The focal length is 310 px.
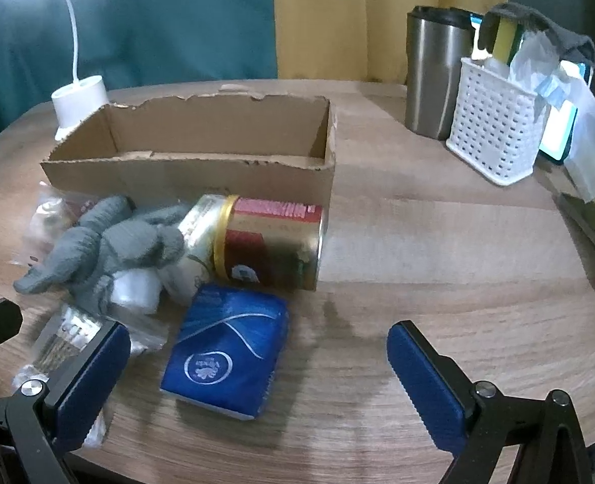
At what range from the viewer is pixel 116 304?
16.5 centimetres

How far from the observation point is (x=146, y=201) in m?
0.22

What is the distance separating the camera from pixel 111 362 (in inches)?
3.33

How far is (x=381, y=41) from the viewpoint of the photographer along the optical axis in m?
0.45

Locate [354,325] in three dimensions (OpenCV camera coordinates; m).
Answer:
(0.037, 0.053, 0.191)

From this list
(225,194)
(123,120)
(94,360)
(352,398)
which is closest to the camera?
(94,360)

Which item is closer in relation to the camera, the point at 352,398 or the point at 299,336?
the point at 352,398

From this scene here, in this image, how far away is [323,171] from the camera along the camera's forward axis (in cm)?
19.0

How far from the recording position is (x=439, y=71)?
295 mm

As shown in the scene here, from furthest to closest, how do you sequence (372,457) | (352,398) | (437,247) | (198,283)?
(437,247) → (198,283) → (352,398) → (372,457)

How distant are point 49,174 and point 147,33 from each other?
39.5 cm

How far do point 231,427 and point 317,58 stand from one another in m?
0.54

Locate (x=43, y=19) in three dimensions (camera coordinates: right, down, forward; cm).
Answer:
(-49.7, -45.8, 34.9)

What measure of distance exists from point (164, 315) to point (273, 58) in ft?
1.58

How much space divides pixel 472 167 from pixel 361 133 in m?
0.14

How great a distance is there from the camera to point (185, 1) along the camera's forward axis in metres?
0.39

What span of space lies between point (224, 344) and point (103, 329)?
7.8 cm

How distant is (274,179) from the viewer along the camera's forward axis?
0.640 feet

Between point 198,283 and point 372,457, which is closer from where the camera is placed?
point 372,457

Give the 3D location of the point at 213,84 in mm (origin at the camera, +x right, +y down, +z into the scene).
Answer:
(-146, -286, 500)

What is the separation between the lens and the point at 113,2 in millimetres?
365

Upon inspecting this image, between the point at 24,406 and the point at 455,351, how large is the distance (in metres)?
0.21

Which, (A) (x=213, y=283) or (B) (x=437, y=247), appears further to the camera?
(B) (x=437, y=247)
